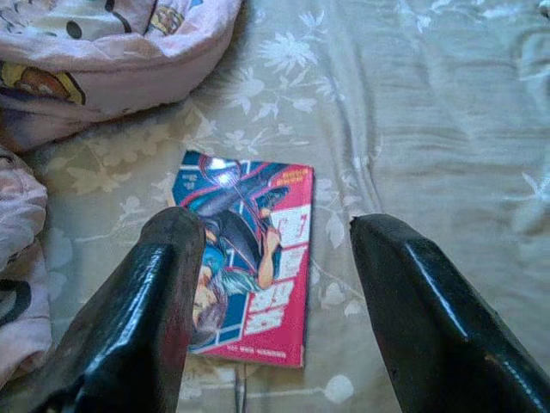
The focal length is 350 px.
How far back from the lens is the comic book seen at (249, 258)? Around 31.0 cm.
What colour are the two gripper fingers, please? Black
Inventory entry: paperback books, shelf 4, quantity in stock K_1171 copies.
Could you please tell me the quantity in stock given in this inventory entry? The quantity in stock is K_1171 copies.
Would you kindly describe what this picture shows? A comic-style book with a red and blue illustrated cover lies on a floral sheet between two black gripper fingers, with a pale pink printed fabric bunched up at the left.
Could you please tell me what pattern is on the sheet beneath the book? Flowers and leaves
